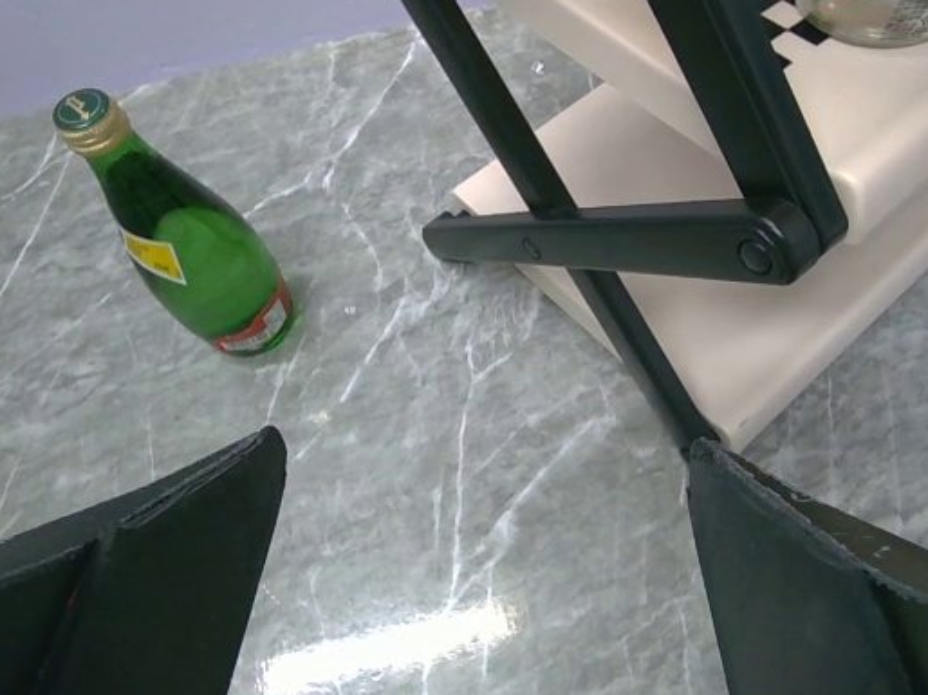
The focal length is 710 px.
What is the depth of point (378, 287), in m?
0.48
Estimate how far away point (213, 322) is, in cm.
41.3
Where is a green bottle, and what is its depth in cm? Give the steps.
Position in the image: (190, 239)
Edge pixels: (57, 102), (277, 343)
Apparent size = √((277 - 57)² + (343 - 102)²) = 326 px
Actual size ≈ 18.2 cm
Distance = focal length × actual size / apparent size = 710 × 18.2 / 326 = 39.6 cm
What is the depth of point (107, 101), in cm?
30.8
